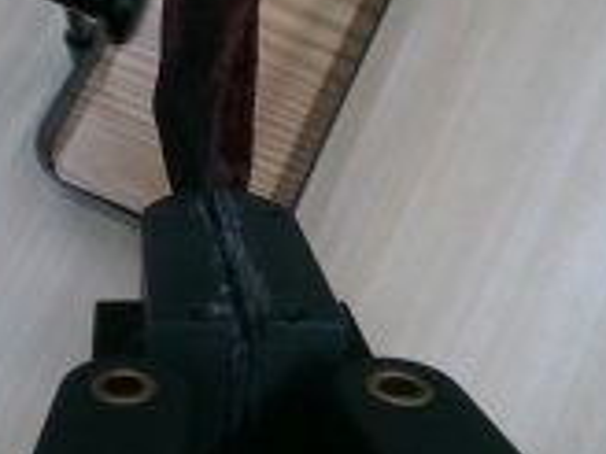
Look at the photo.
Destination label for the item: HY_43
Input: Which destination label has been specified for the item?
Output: The specified destination label is HY_43.
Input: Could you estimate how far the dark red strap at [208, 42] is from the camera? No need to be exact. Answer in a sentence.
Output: Measured from the camera, the dark red strap at [208, 42] is 13 centimetres away.
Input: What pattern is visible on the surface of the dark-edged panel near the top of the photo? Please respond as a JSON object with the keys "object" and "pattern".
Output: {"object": "dark-edged panel", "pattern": "wood-like streaks or stripes"}
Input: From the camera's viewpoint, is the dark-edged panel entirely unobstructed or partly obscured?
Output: The dark-edged panel is partly obscured.
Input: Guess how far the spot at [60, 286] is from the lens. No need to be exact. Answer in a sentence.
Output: The estimated depth of the spot at [60, 286] from the camera is 30 centimetres.
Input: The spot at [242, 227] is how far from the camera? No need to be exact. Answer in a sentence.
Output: The spot at [242, 227] lies at roughly 11 centimetres from the camera.
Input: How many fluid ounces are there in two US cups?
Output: 16 US fluid ounces
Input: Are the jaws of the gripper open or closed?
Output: Closed together
